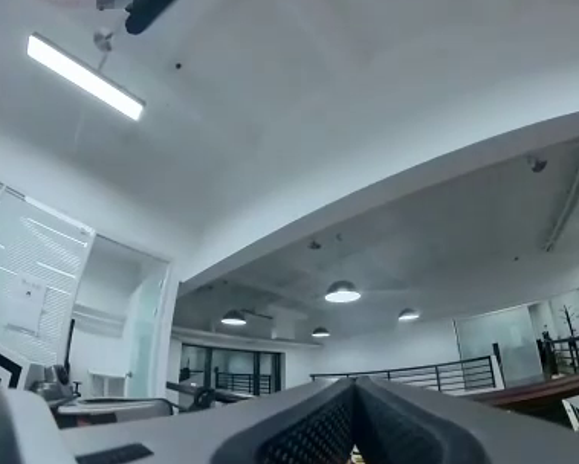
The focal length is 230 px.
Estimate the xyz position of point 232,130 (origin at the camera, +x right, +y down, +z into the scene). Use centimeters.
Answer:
(-73.9, -127.4, 293.6)

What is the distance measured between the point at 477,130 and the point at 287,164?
1667mm

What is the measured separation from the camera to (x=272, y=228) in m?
1.92

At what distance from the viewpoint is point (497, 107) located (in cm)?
95.3

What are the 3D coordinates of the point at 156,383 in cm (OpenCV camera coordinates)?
(-153.8, 155.1, 215.0)

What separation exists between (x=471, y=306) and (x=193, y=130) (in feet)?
23.88

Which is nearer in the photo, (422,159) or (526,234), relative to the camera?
(422,159)

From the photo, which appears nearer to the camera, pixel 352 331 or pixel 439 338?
pixel 439 338

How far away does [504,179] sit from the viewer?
269.1cm

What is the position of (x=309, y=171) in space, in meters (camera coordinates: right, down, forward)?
(0.155, -0.509, 1.955)

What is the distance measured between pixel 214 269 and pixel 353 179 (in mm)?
1768

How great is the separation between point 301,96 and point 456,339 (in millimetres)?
7292

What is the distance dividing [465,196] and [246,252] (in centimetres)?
355.2

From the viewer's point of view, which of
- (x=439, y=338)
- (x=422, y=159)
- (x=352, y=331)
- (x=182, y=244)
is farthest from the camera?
(x=352, y=331)

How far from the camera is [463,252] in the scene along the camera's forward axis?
4457mm

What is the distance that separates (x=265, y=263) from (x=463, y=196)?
4269 millimetres

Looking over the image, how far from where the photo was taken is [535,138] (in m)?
0.79

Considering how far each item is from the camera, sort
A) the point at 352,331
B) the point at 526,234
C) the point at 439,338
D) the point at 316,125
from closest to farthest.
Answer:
the point at 316,125
the point at 526,234
the point at 439,338
the point at 352,331

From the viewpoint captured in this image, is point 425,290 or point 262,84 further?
point 425,290

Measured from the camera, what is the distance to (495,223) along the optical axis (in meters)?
3.55

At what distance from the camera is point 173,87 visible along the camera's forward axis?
2.50m

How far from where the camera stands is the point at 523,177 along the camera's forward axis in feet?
8.40

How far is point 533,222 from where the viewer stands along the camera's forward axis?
3239 mm
